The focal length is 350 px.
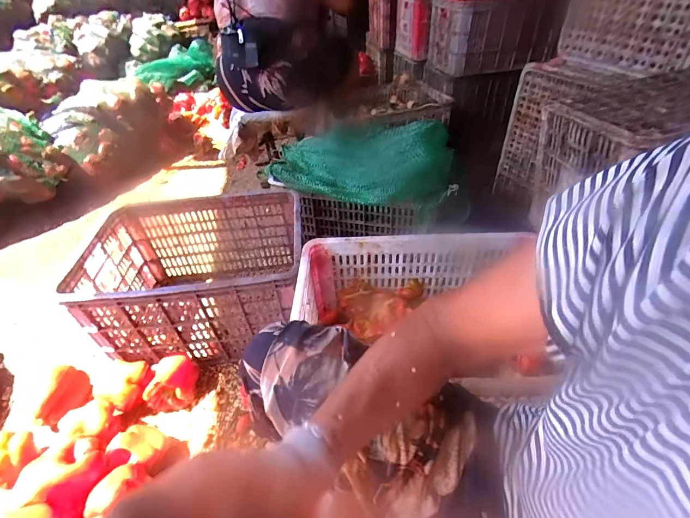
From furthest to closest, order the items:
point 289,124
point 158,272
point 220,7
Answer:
point 289,124 → point 220,7 → point 158,272

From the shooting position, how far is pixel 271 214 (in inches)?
40.76

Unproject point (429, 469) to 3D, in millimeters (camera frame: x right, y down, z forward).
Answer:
(90, 226, 380)

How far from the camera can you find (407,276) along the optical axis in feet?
2.820

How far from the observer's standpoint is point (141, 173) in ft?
5.850

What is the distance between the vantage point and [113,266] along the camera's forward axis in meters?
0.956

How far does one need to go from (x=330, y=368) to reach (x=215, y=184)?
153.5cm

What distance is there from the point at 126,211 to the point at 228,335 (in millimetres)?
473

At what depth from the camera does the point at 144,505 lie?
198 mm

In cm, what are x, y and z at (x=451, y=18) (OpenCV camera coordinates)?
(49.3, -111.4, 163.7)

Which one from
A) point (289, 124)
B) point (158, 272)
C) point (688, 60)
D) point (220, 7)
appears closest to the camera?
point (688, 60)

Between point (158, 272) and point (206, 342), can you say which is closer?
point (206, 342)

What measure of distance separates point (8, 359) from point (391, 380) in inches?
45.09

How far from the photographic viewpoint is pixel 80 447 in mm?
627

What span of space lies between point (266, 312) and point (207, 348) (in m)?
0.211

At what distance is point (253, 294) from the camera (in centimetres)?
76.9

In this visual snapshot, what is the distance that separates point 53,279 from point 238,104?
3.092 ft

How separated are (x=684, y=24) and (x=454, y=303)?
91.2 centimetres

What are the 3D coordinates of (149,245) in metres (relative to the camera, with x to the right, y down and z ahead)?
(-0.598, -0.043, 1.083)

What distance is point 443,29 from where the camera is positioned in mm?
1722

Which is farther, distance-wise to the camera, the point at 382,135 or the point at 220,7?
the point at 220,7

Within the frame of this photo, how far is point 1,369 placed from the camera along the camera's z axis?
0.913 metres

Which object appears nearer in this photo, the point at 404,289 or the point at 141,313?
the point at 141,313
